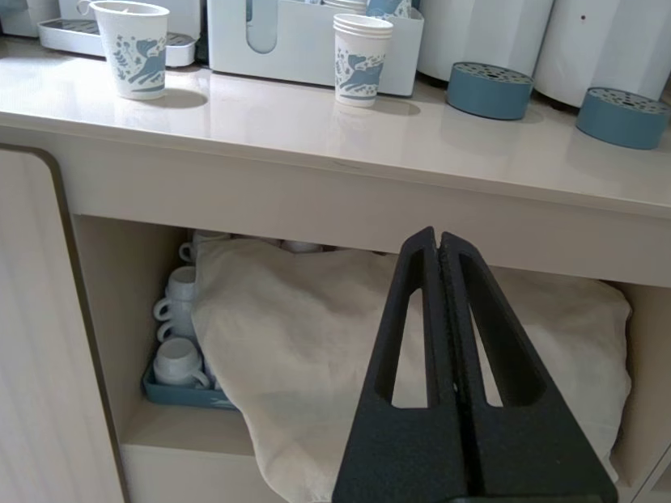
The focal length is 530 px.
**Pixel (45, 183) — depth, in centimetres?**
The depth is 57.2 cm.

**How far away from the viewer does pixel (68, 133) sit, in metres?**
Estimated at 0.550 m.

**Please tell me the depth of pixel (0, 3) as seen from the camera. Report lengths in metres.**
0.725 m.

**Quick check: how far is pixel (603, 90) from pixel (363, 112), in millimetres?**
Roughly 362 mm.

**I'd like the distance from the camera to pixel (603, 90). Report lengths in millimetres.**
Maybe 742 mm.

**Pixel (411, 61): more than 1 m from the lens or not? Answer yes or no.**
no

